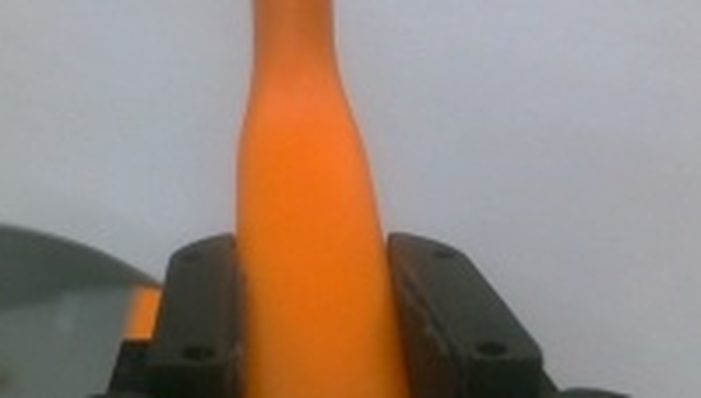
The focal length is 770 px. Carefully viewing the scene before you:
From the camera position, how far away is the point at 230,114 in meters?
0.28

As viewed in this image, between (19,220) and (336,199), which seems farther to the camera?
(19,220)

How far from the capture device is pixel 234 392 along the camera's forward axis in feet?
0.26

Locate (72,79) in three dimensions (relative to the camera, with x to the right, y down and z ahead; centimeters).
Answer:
(-10.9, -4.7, 29.2)

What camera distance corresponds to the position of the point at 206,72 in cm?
30.1

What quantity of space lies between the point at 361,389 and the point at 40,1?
1.005 feet

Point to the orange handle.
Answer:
[308,184]

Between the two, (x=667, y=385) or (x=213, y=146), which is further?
(x=213, y=146)

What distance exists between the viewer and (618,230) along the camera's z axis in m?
0.25

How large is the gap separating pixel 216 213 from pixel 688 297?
13.9cm

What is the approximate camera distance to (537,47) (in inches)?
12.70

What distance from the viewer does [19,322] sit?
20.1 centimetres

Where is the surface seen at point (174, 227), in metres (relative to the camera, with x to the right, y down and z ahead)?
(-0.055, 0.009, 0.235)

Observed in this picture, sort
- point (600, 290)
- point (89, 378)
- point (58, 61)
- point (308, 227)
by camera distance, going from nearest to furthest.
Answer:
point (308, 227) < point (89, 378) < point (600, 290) < point (58, 61)

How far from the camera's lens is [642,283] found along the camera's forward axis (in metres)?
0.23

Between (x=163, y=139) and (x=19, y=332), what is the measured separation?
93 mm

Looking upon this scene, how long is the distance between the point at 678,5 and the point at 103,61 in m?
0.24

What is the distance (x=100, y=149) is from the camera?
26.1 cm
